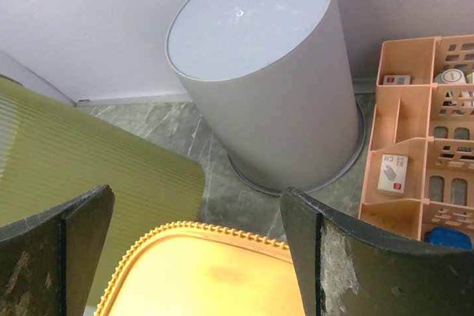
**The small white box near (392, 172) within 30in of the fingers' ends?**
yep

